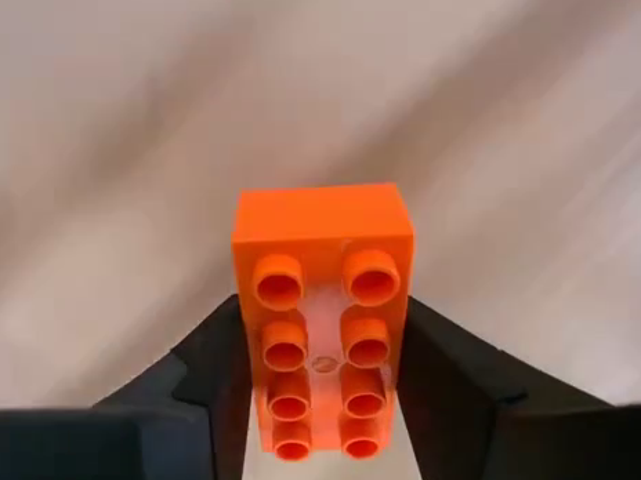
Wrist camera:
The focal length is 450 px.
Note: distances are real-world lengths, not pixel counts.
Next, the distance between pixel (49, 251) and pixel (82, 244). Roughly is fine.

0.01 meters

Next, the distance between pixel (554, 82) and pixel (191, 32). Roughly is fine.

0.10 meters

Next, the distance between pixel (123, 149) and pixel (409, 73). Roughly is fine.

0.08 meters

Depth reading at pixel (123, 149)? Roughly is fine.

0.11 meters

How far into the scene is pixel (409, 73), counting from the camera? Roughly is fine.

0.12 meters

